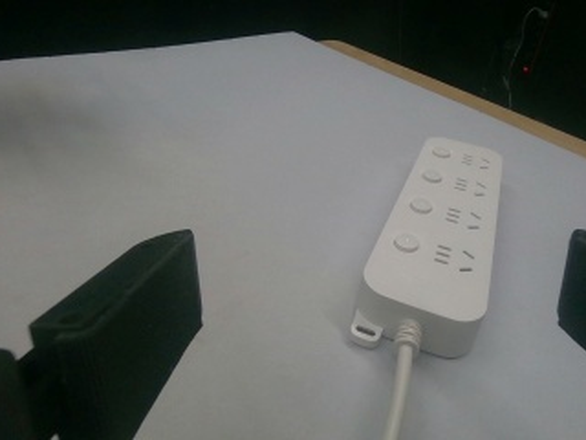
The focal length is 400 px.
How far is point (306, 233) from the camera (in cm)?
28.0
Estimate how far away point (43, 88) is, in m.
0.418
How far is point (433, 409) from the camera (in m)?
0.188
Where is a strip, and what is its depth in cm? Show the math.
Location: (434, 242)
Edge pixels: (380, 237), (491, 259)
Size in the image = √((491 − 380)² + (259 − 237)²) = 113 px
Real size ≈ 6.5 cm
Depth = focal length × real size / size in the image = 400 × 6.5 / 113 = 23.0 cm
